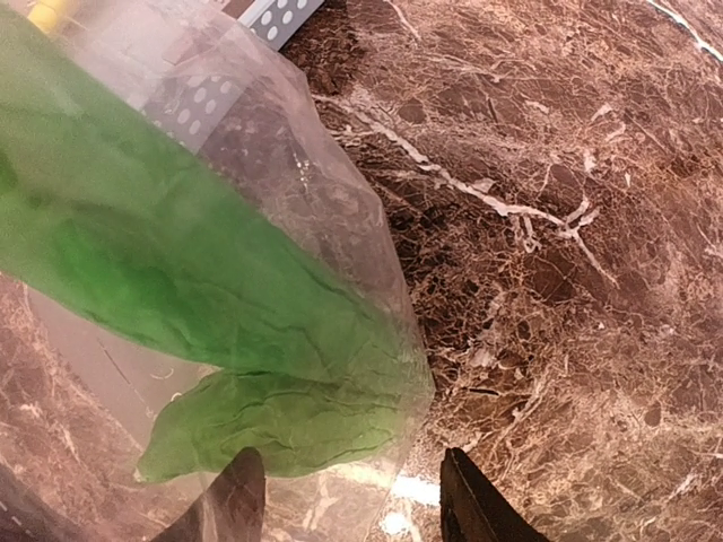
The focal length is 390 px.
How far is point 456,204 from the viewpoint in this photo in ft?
0.677

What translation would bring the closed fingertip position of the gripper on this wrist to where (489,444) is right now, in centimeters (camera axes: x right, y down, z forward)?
(7.8, 4.6, 10.1)

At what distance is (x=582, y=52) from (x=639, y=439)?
0.264 m

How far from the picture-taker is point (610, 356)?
0.193m

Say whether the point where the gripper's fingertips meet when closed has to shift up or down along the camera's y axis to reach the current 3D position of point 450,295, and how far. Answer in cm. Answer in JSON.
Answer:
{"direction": "up", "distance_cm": 3.9}

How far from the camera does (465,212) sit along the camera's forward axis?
20.6 cm

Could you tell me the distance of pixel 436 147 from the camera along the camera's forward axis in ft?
0.688

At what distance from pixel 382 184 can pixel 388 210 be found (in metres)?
0.015

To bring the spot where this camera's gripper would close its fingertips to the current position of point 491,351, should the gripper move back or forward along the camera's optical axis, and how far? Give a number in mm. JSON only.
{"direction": "forward", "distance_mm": 106}

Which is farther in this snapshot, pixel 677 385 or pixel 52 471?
pixel 52 471

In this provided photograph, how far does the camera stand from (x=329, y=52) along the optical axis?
0.219 metres

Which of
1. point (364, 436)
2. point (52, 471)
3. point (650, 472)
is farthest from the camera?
point (52, 471)

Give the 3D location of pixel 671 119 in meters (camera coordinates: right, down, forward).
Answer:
(0.232, -0.111, 0.198)

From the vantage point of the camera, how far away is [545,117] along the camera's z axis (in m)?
0.206

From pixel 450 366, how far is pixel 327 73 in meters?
0.187

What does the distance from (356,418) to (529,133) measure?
186 mm

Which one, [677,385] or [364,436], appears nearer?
[364,436]

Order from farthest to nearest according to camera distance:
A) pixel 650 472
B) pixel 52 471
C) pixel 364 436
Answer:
pixel 52 471 → pixel 650 472 → pixel 364 436

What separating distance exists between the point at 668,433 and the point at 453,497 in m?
0.222

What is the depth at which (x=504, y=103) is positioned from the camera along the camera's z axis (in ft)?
0.684

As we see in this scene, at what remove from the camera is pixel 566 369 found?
0.195 m

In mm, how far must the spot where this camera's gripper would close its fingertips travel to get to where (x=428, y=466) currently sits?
126

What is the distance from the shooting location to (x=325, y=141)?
0.690 feet

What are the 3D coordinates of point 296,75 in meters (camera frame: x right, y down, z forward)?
(-0.034, -0.122, 0.218)

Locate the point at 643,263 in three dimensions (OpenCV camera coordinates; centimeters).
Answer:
(18.3, -0.5, 19.4)

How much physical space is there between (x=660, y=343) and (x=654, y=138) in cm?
13.9
